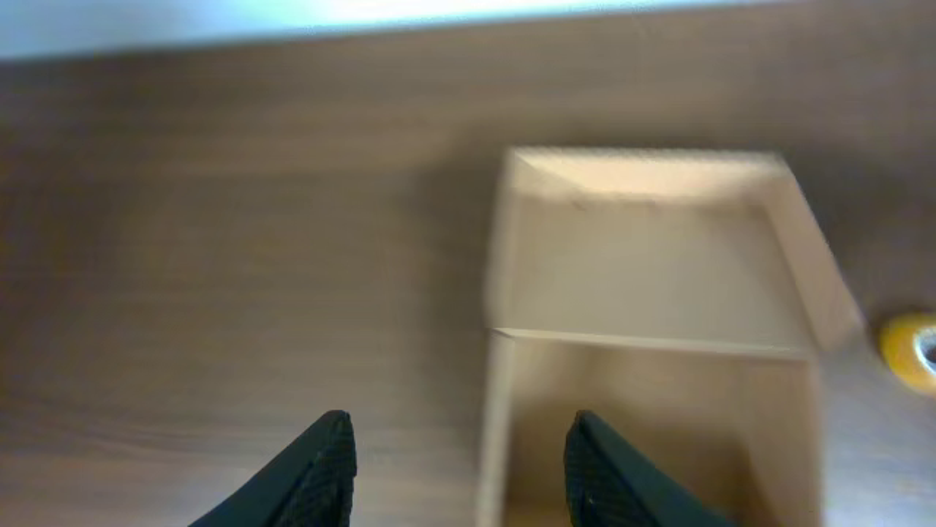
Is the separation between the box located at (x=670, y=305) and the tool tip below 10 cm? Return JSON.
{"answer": false}
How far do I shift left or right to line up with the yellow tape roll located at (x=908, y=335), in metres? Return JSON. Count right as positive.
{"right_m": 0.325}
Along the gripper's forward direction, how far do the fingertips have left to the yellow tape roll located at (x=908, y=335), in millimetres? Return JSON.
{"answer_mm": 219}
